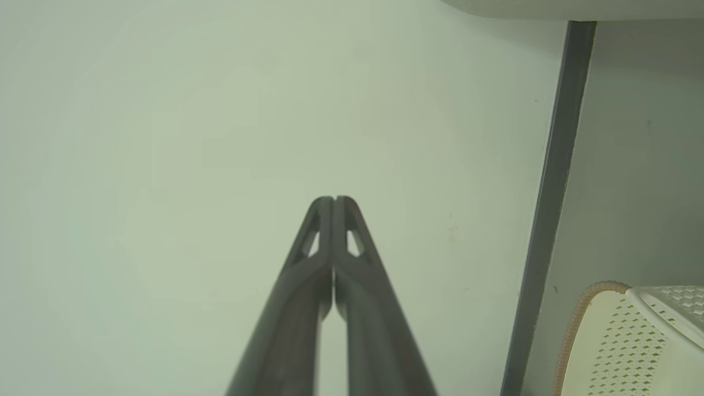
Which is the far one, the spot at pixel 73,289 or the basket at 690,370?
The spot at pixel 73,289
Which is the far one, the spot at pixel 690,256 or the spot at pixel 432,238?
The spot at pixel 432,238
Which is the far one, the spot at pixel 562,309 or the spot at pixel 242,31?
The spot at pixel 562,309
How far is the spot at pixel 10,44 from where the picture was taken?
Approx. 18.6 in
